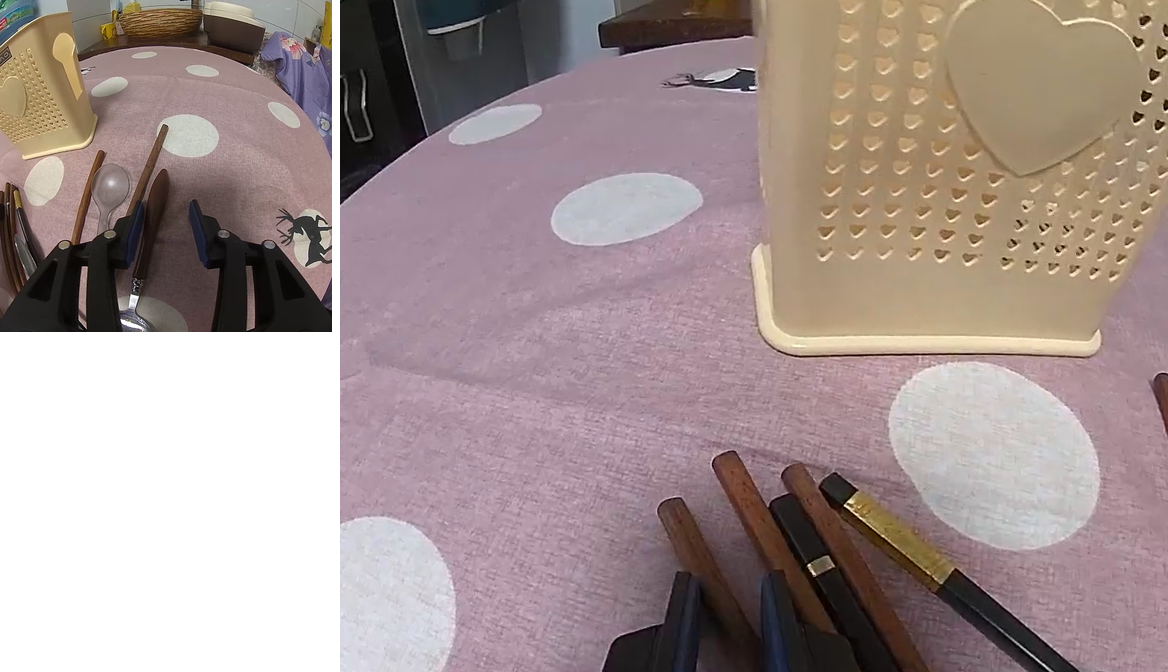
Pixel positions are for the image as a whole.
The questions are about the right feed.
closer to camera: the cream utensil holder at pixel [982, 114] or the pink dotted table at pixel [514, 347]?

the cream utensil holder

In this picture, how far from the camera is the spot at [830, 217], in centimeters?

15 centimeters

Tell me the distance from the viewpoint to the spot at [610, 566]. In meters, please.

0.13 meters

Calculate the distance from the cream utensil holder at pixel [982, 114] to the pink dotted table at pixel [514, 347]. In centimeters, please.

16 centimeters

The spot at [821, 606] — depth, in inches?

5 inches

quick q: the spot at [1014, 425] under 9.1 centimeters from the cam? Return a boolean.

false

